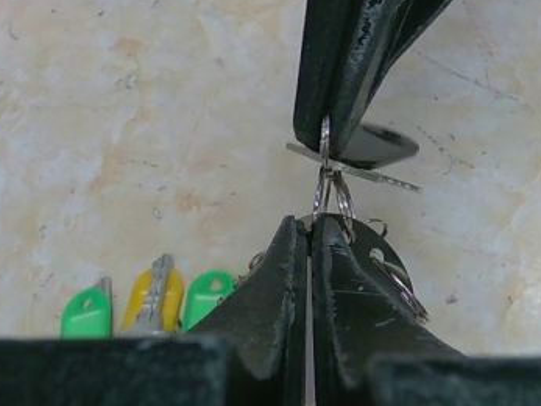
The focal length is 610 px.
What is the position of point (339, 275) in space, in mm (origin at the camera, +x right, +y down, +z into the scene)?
(12, 13, 107)

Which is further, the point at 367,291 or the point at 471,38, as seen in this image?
the point at 471,38

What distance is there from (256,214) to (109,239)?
0.07 metres

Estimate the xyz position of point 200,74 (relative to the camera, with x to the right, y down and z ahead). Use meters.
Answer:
(-0.037, -0.068, 0.319)

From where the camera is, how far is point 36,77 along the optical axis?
0.35 m

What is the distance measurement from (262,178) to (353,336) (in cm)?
20.0

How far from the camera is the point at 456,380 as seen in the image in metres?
0.03

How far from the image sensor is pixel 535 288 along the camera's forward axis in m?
0.23

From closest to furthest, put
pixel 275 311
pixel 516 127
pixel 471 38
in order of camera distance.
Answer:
1. pixel 275 311
2. pixel 516 127
3. pixel 471 38

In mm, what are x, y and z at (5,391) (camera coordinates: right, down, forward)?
(-14, 10, 35)

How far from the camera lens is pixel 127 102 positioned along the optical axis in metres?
0.32

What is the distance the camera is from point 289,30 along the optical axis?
0.32 metres

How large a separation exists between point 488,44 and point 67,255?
0.724ft

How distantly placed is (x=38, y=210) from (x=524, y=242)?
0.22 meters

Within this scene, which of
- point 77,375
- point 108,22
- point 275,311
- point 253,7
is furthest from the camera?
point 108,22

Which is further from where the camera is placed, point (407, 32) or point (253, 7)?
point (253, 7)

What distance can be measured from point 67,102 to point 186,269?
12.9cm

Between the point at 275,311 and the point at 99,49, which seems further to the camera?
the point at 99,49

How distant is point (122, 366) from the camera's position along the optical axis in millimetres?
35

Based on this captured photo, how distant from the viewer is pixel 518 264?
9.09 inches

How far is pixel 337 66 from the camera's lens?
0.13 meters

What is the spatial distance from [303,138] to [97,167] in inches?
7.32

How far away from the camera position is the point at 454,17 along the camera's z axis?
0.29m
